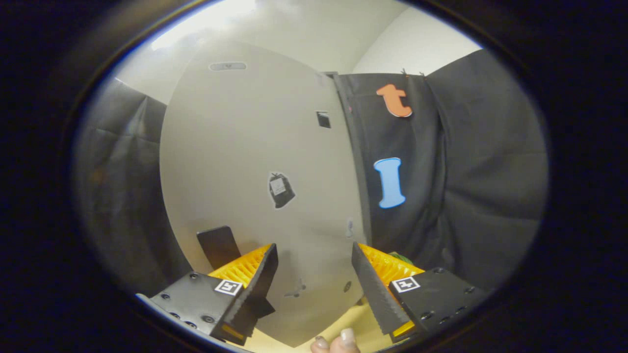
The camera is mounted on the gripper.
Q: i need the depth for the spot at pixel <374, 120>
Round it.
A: 85 cm.
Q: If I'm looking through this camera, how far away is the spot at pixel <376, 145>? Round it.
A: 87 cm.
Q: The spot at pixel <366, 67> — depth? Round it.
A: 143 cm.
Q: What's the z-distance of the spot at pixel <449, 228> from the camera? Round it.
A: 81 cm.
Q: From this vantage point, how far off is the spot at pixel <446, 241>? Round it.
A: 83 cm.
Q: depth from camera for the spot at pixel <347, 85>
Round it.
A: 84 cm.
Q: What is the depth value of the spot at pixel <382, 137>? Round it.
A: 86 cm.
